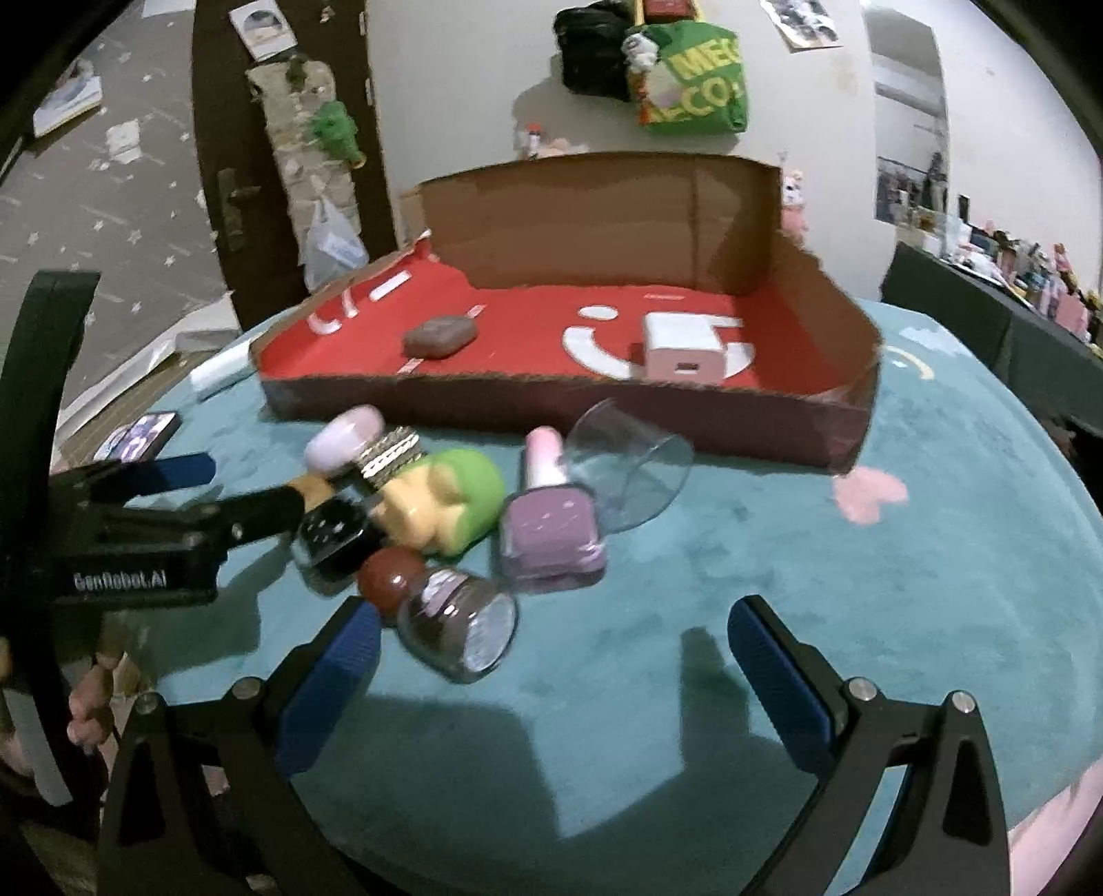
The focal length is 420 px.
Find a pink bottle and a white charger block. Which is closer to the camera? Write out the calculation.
Pink bottle: pixel (553, 548), depth ≈ 13.9 cm
White charger block: pixel (683, 349), depth ≈ 21.8 cm
Compare the depths: 13.9 < 21.8
Closer to the camera: pink bottle
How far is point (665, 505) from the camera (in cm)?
16.9
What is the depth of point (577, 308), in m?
0.348
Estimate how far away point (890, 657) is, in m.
0.101
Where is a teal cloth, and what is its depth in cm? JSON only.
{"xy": [618, 757], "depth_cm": 9.8}
